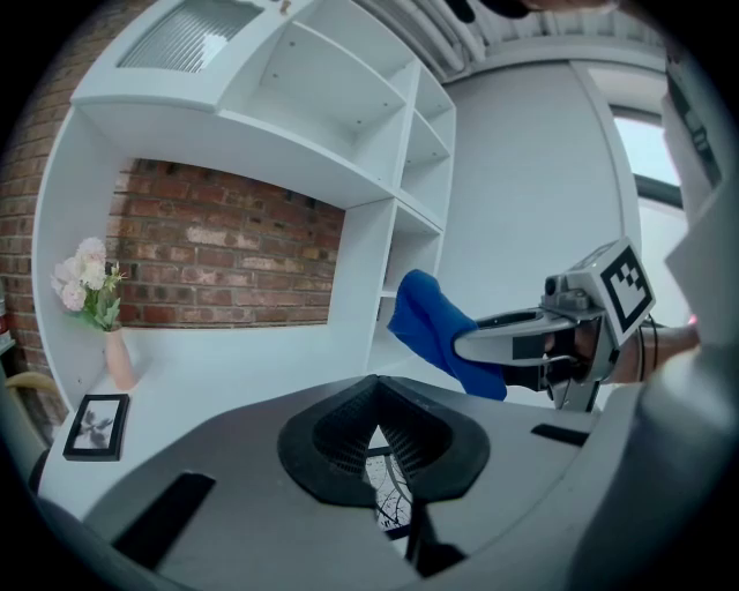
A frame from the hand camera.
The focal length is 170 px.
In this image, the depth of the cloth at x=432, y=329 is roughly 15.7 cm.
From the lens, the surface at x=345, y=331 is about 52.7 cm away.
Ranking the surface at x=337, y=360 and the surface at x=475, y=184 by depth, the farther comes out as the surface at x=475, y=184.
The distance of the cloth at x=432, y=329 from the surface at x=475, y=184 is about 104.3 cm.
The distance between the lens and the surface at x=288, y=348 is 52.3 cm.
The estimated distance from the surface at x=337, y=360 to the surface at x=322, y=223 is 48.7 cm.
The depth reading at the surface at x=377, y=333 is 79.6 cm.
